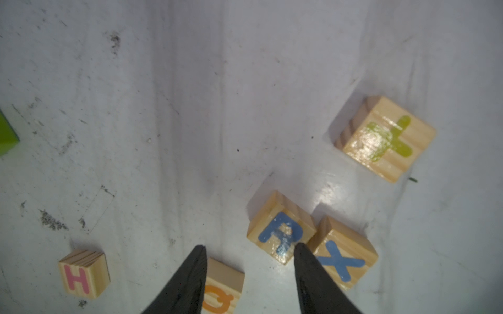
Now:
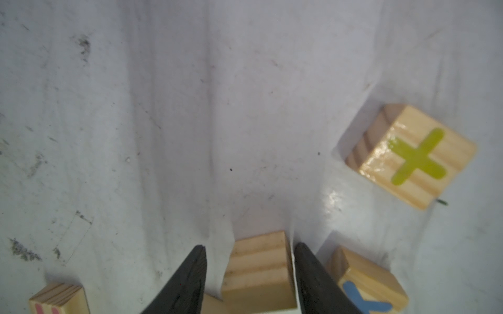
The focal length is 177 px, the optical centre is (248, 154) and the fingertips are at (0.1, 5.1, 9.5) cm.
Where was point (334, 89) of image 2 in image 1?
[326, 83]
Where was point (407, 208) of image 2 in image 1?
[385, 184]
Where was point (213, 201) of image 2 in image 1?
[222, 178]
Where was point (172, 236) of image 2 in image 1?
[185, 207]
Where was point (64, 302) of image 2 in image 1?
[89, 264]
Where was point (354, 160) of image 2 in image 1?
[341, 142]
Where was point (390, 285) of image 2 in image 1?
[365, 245]
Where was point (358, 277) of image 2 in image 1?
[338, 237]
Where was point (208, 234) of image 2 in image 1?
[217, 206]
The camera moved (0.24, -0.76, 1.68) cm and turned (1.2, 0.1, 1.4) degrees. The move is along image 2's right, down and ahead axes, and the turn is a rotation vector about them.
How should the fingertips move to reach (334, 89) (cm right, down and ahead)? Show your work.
In image 1: (326, 83)
Lens distortion: small
With the camera's turn undone = (326, 83) rotated by (-1.2, -0.1, -1.4) degrees = (323, 85)
Shift in x = 323 − 334 = -11 px
Pixels from centre = 323 − 248 = 75 px
Depth = (focal length × move right − pixels from centre × move ahead) ÷ shift = (177 × 0.24 − 75 × 1.68) ÷ (-11) = (42.48 − 126) ÷ (-11) = -83.52 ÷ (-11) = 7.6 cm
Right of the camera ≈ 3.7 cm
Down from the camera ≈ -2.6 cm
Offset = (right, down, depth) − fingertips = (3.7, -2.6, 7.6) − (0.1, 5.1, 9.5) = (3.6, -7.7, -1.9) cm
Between the fingers? no
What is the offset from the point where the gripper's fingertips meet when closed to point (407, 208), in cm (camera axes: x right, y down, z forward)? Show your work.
In image 1: (385, 184)
Lens distortion: small
With the camera's turn undone = (385, 184) rotated by (-1.2, -0.1, -1.4) degrees = (386, 184)
Shift in y = 184 − 208 = -24 px
Pixels from centre = 184 − 154 = 30 px
Depth = (focal length × move down − pixels from centre × move ahead) ÷ shift = (177 × (-0.76) − 30 × 1.68) ÷ (-24) = (-134.52 − 50.4) ÷ (-24) = -184.92 ÷ (-24) = 7.7 cm
Right of the camera ≈ 7.0 cm
Down from the camera ≈ 2.2 cm
Offset = (right, down, depth) − fingertips = (7.0, 2.2, 7.7) − (0.1, 5.1, 9.5) = (6.9, -2.9, -1.8) cm
Between the fingers? no
